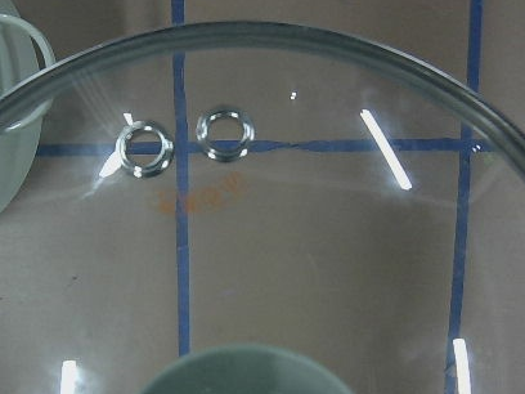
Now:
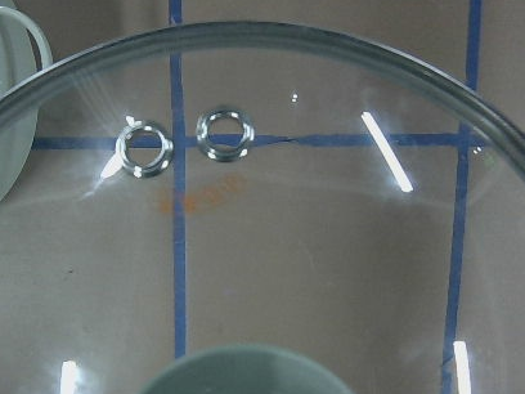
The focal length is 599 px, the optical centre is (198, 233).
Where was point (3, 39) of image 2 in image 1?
[8, 47]
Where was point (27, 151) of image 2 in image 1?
[32, 157]
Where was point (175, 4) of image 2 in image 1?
[178, 11]
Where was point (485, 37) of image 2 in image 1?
[486, 43]
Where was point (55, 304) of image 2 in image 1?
[60, 310]
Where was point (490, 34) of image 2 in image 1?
[491, 39]
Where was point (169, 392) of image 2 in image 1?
moved
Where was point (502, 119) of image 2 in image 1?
moved
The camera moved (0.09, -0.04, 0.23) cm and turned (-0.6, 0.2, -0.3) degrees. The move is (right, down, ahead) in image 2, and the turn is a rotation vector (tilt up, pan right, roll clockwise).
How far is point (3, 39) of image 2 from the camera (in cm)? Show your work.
In image 1: (8, 47)
Lens distortion: small
Corrected for the turn = (8, 47) rotated by (0.6, -0.2, 0.3) degrees = (6, 39)
Disparity in x = 6 - 3 = 3 px, too small to triangulate
Depth ≈ 37.5 cm
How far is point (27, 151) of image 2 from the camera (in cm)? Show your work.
In image 1: (32, 157)
Lens distortion: small
Corrected for the turn = (32, 157) rotated by (0.6, -0.2, 0.3) degrees = (30, 150)
Disparity in x = 30 - 27 = 3 px, too small to triangulate
Depth ≈ 47.2 cm
